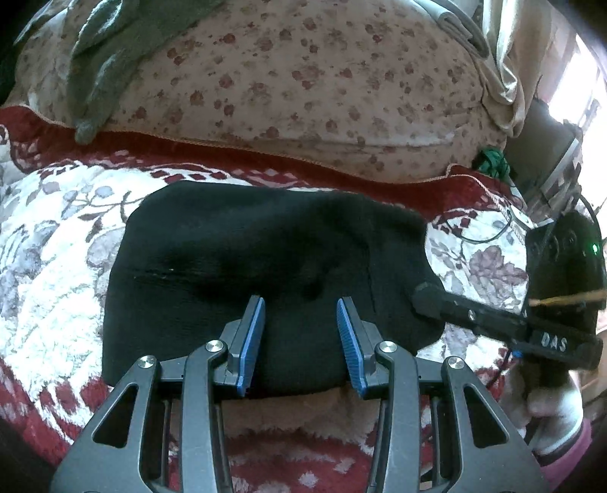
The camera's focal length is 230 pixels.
1. Looking at this photo, what's the depth of the surface at (152, 136)? Use m.
0.328
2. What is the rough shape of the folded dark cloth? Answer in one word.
Rectangle
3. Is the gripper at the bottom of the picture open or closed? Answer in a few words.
It is open.
4. In this picture, how far from the camera is the black pants at pixel (242, 272)? Use m.
0.133
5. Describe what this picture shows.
A folded black piece of cloth lies on a red and white floral blanket in front of a gripper, while another gripper marked DAS touches the cloth from the right.
6. Identify the one closer to the camera: the surface at (224, 187) or the surface at (393, 182).
surface at (224, 187)
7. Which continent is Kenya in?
Kenya is in Africa.
8. Camera-to-surface at (215, 363) range? Use m.
0.071
